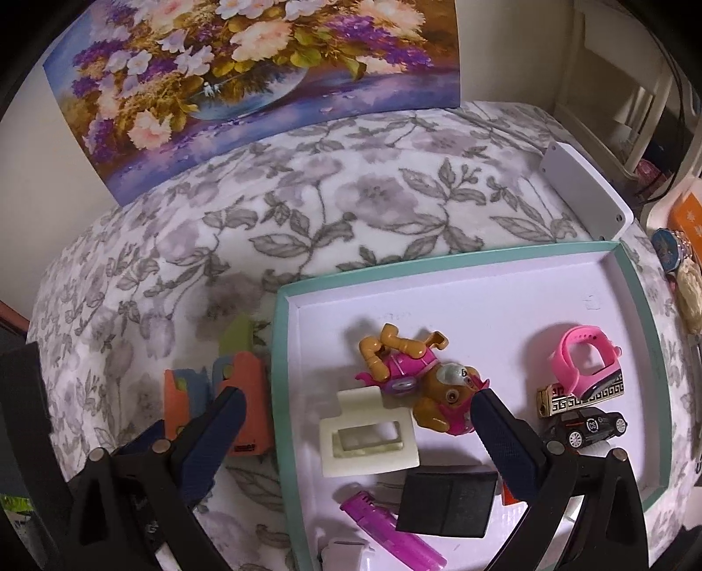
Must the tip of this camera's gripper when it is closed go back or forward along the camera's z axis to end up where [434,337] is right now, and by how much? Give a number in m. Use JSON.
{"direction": "forward", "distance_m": 0.035}

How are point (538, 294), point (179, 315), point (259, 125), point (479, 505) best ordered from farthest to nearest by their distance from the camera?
point (259, 125)
point (179, 315)
point (538, 294)
point (479, 505)

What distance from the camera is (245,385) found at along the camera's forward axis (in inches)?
6.35

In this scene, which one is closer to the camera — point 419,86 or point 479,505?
point 479,505

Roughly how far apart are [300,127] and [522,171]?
0.283m

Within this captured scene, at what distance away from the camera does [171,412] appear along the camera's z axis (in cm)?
15.7

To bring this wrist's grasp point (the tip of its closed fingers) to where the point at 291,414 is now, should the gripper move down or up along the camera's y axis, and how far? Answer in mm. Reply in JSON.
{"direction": "down", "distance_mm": 28}

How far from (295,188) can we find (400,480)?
0.867 ft

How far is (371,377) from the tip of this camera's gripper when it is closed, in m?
0.024

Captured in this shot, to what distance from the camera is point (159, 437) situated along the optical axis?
0.154m

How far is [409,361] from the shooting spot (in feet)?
0.474

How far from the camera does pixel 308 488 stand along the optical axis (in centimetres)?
14.4

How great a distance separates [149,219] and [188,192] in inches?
2.94

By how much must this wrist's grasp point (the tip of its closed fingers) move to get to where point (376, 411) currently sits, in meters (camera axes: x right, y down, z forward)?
(0.010, 0.018, 0.009)

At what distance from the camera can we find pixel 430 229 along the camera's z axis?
208 mm

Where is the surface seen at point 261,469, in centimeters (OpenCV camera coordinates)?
(-6.5, 11.0, 15.6)

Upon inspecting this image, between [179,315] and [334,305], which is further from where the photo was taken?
[179,315]

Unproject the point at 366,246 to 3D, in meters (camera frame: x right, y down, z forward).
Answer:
(0.009, -0.050, 0.209)

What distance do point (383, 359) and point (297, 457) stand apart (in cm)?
8.3

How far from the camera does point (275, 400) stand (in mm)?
145

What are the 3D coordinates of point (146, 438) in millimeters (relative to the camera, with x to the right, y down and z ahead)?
(-162, 99, 145)

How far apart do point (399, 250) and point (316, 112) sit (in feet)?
0.799

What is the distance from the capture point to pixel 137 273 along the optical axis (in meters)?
0.235

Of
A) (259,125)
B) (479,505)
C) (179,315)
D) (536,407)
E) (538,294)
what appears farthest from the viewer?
(259,125)

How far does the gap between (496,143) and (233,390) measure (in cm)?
34.7

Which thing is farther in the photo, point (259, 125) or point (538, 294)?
point (259, 125)

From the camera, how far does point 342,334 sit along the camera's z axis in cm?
18.2
